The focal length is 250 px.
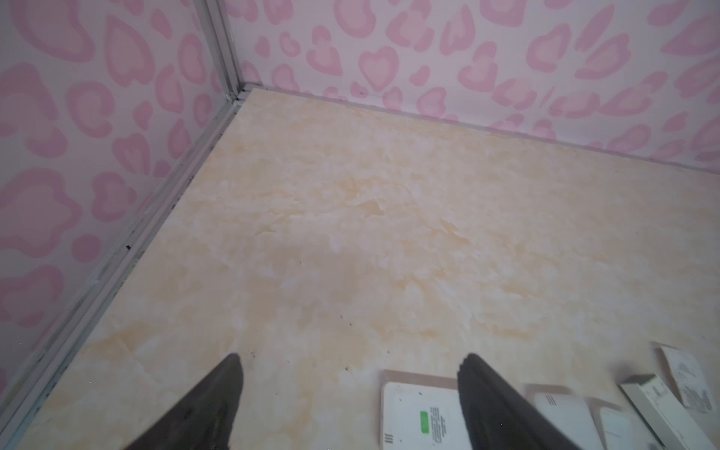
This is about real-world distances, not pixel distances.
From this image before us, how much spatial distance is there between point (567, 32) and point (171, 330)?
648 millimetres

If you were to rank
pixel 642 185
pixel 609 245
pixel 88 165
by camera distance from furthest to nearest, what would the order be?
pixel 642 185
pixel 609 245
pixel 88 165

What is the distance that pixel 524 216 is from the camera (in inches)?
14.91

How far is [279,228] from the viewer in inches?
13.26

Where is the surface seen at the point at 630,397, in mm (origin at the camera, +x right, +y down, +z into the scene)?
(287, 165, 257)

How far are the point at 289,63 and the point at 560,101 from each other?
50.7 cm

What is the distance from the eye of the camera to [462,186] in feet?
1.315

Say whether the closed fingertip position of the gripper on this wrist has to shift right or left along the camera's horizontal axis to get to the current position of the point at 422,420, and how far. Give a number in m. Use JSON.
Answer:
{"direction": "right", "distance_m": 0.066}

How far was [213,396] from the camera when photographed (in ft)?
0.245

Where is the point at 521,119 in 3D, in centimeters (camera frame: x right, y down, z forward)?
(33.4, -19.2, 48.9)

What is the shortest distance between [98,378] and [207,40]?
19.45 inches

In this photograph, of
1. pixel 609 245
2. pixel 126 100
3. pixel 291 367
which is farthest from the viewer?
pixel 609 245

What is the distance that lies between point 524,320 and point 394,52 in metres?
0.435

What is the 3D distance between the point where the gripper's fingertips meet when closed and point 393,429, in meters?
0.179

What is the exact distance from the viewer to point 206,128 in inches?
19.09

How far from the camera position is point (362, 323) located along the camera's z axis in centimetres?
28.2

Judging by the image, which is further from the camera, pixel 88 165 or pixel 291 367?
pixel 88 165

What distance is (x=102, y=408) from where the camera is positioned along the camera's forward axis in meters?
0.227

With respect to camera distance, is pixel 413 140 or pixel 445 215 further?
pixel 413 140

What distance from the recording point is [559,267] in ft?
1.106

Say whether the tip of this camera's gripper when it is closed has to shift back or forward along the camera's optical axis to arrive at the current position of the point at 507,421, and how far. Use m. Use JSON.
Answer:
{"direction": "back", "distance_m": 0.027}

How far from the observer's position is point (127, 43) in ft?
1.063

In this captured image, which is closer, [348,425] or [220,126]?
[348,425]

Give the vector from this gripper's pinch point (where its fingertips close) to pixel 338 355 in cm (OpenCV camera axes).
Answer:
(-1.1, 7.7, 17.0)

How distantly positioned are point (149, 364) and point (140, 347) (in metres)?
0.020

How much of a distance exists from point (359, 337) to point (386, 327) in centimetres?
3.2

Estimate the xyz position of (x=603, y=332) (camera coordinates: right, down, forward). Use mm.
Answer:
(299, 119, 296)
